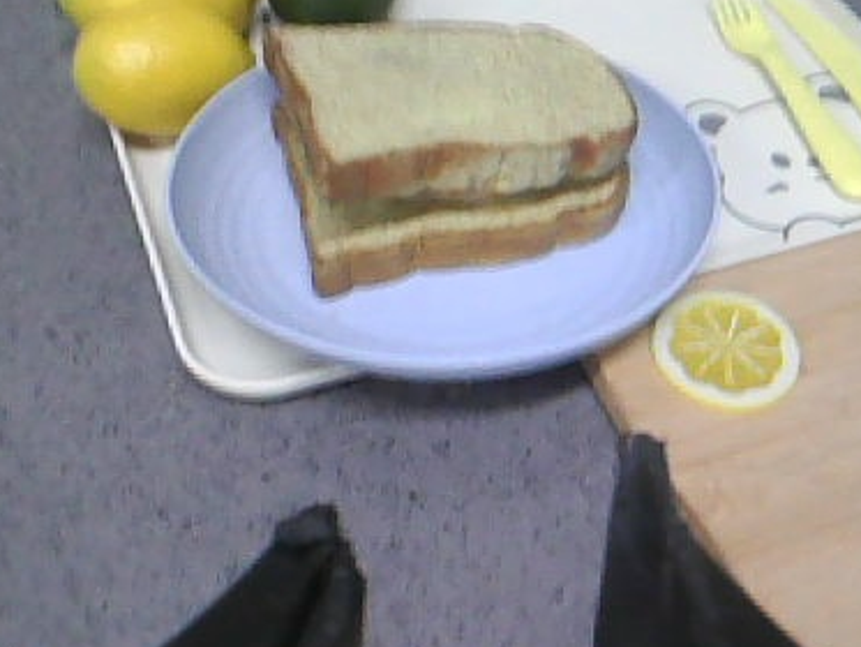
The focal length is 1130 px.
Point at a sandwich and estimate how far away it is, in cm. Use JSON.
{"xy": [446, 142], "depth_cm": 42.2}
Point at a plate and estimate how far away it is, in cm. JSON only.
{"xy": [462, 324], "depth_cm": 44.0}
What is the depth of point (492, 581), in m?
0.390
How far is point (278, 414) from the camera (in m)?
0.430
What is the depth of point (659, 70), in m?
0.572
